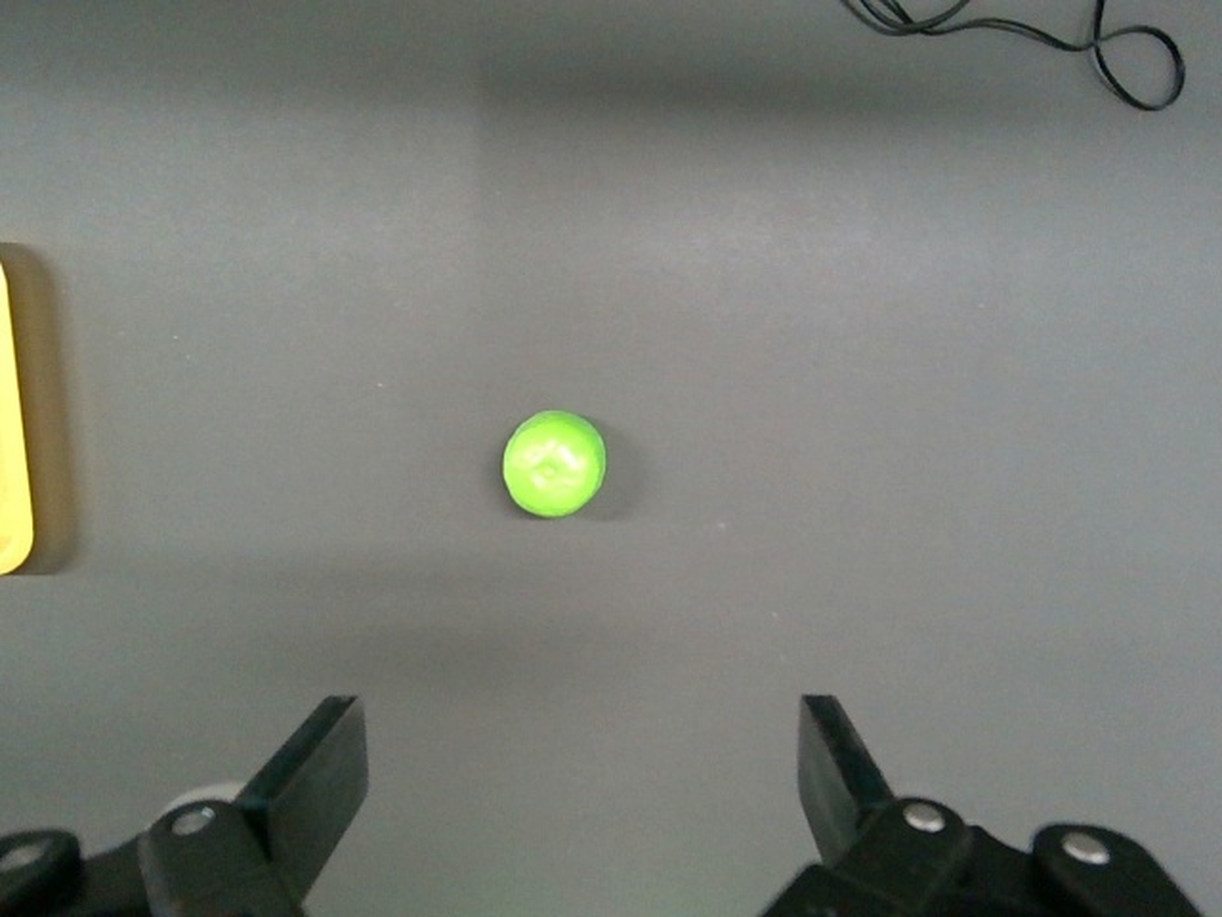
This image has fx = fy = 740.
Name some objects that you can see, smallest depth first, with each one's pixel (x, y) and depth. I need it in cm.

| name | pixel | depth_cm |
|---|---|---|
| green ball | [554, 463] | 51.8 |
| yellow plastic object | [16, 507] | 57.1 |

